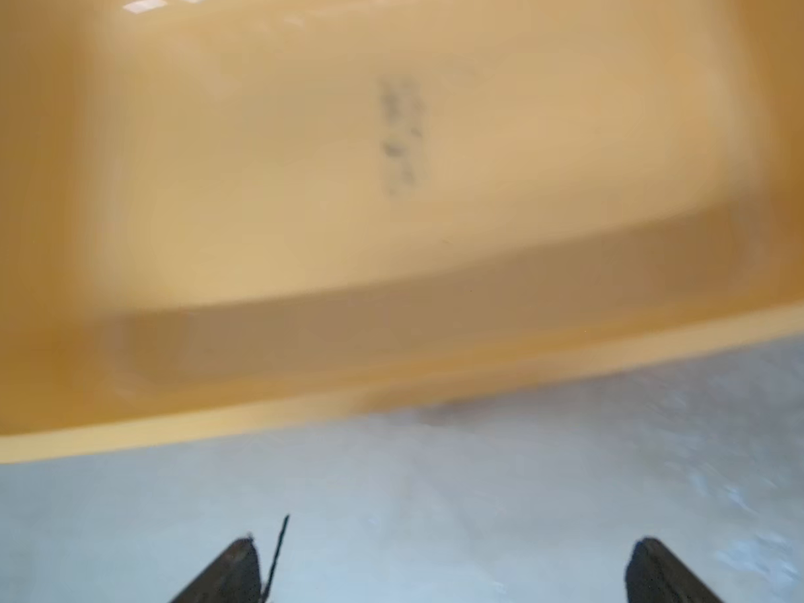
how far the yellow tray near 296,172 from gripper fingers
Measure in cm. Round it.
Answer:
About 20 cm.
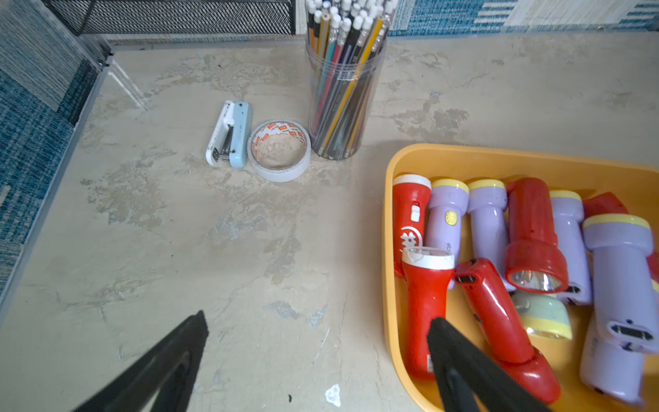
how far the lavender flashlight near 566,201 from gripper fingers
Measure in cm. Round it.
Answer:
About 36 cm.
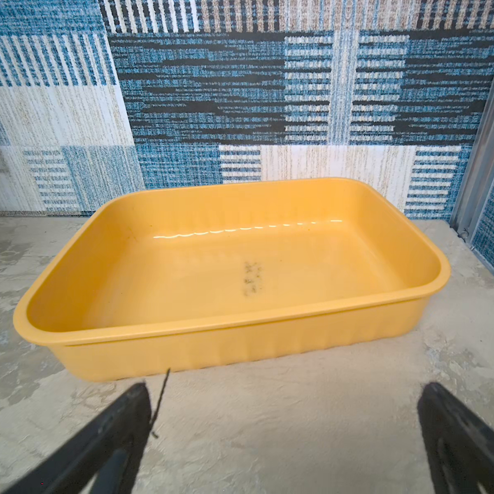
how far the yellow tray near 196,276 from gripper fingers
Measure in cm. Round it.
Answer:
About 28 cm.
